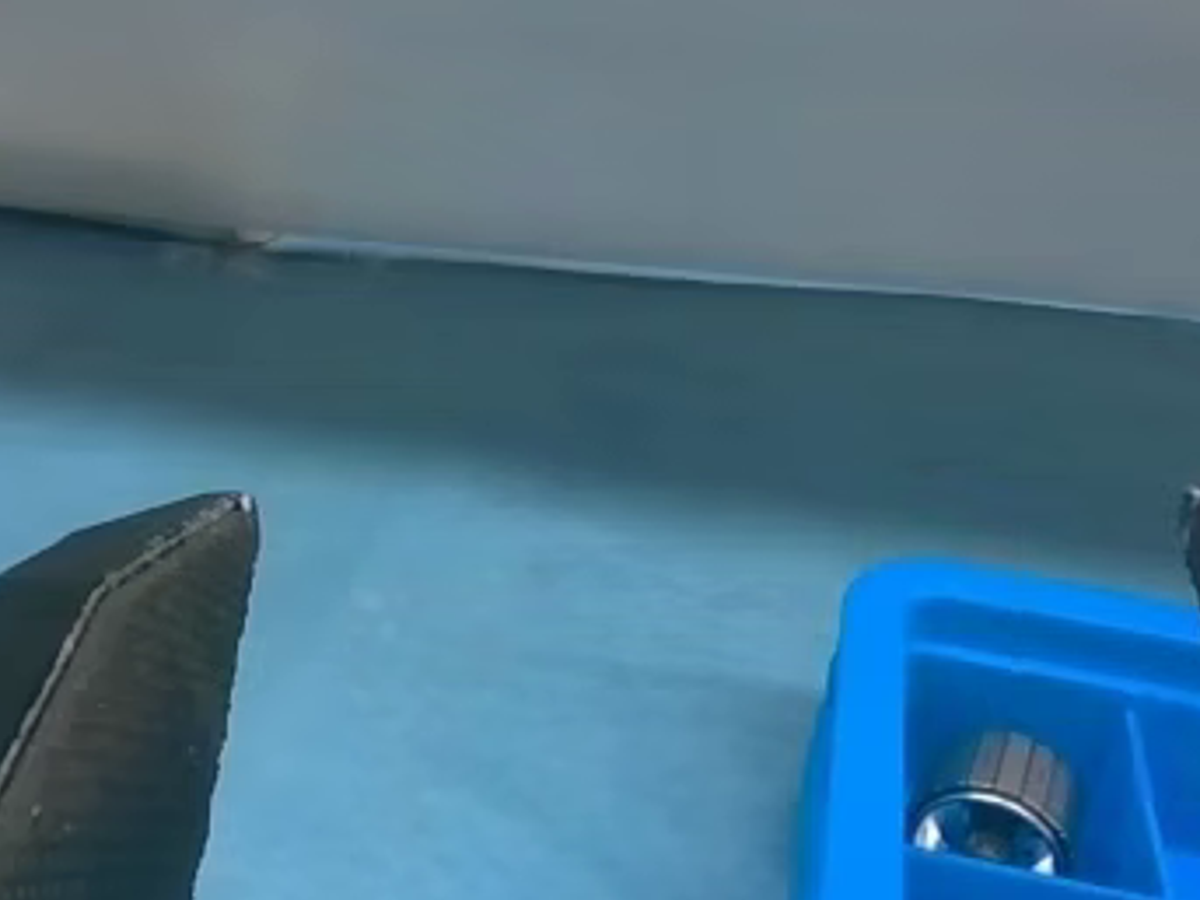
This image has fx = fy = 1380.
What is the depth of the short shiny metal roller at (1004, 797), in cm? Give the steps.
True size ≈ 3.0 cm
Endpoints: (932, 782), (1072, 812)
Size in the image = √((1072 - 932)² + (812 - 782)²) = 143 px
Distance = focal length · true size / size in the image = 1380 · 3.0 / 143 = 29.0 cm
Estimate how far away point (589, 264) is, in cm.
58.0
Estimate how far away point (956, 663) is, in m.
0.32
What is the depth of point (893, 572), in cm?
33.6
